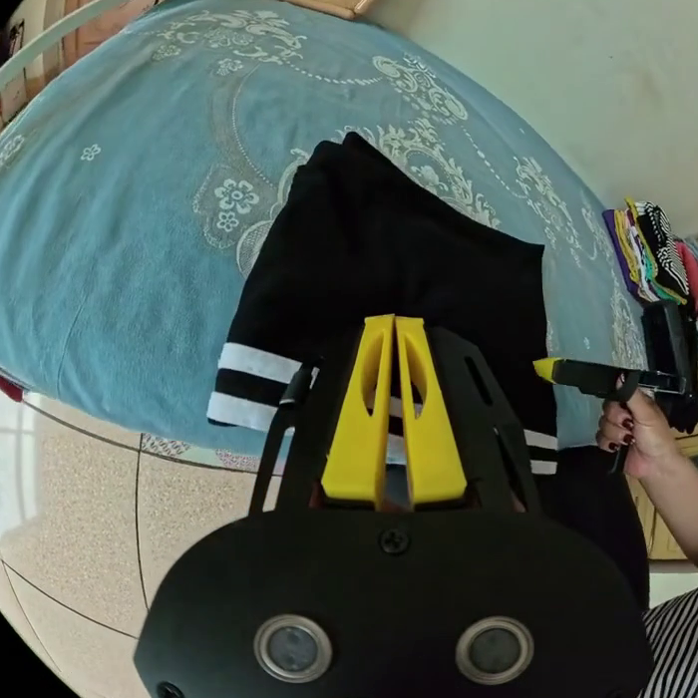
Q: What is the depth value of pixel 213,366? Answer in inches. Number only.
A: 6.5
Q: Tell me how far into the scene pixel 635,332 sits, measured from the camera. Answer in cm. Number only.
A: 51.6
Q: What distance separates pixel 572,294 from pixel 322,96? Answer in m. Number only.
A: 0.495
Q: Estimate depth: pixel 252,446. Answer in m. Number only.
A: 0.175
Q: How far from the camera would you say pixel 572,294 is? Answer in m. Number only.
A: 0.376
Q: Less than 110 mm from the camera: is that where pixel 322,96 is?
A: No
